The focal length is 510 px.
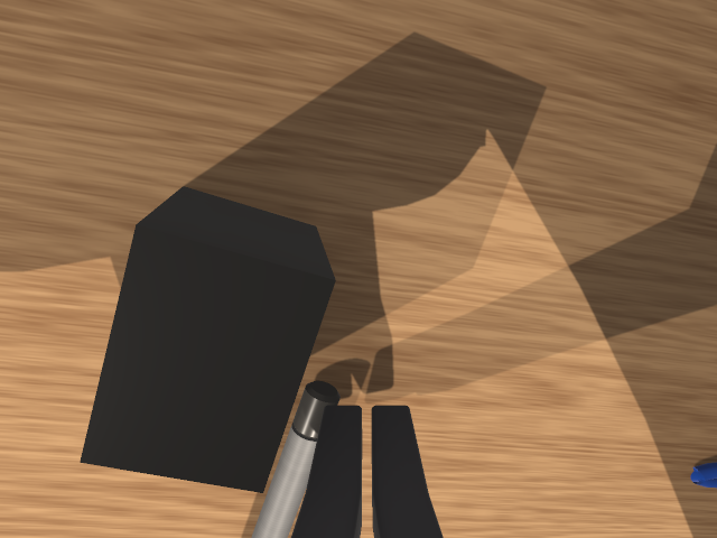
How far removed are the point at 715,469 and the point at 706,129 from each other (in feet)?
0.313

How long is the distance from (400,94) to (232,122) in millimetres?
35

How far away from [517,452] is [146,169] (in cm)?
11.5

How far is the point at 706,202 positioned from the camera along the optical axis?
123 millimetres

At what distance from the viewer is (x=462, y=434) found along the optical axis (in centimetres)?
13.2

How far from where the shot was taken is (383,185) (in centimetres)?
11.0

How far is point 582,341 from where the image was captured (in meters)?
0.129

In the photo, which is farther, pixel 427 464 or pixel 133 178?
pixel 427 464

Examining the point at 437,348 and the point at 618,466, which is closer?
the point at 437,348

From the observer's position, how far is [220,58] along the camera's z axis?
98 mm

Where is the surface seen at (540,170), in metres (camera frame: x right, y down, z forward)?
(0.041, -0.022, 0.114)

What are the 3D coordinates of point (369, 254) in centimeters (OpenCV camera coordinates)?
(0.2, -0.3, 11.4)

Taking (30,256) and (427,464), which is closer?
(30,256)

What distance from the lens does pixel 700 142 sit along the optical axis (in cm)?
11.8

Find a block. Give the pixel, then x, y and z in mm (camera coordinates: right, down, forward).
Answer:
(208,342), at (-22, 11, 74)

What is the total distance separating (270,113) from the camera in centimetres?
10.2

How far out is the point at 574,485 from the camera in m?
0.143

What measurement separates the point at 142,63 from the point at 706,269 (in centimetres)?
13.8
